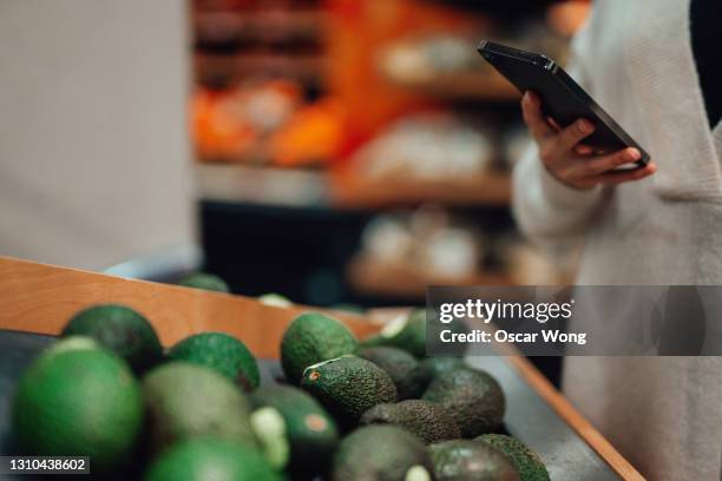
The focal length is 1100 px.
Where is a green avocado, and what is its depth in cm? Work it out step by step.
Position in the image: (78, 404)
Opposite edges: (18, 387), (142, 423)
Size in the image = √((142 − 18)² + (423 − 387)²) = 129 px
Real size ≈ 7.3 cm
Distance = focal length × real size / size in the image = 1100 × 7.3 / 129 = 62.2 cm
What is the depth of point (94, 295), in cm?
74.9
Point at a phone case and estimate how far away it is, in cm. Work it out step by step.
Position in the image: (559, 96)
Opposite edges: (485, 40), (648, 162)
Size in the image = √((648 − 485)² + (162 − 40)²) = 204 px
Real size ≈ 14.2 cm
Distance = focal length × real size / size in the image = 1100 × 14.2 / 204 = 76.6 cm
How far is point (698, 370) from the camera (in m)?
0.820
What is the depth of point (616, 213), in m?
0.946
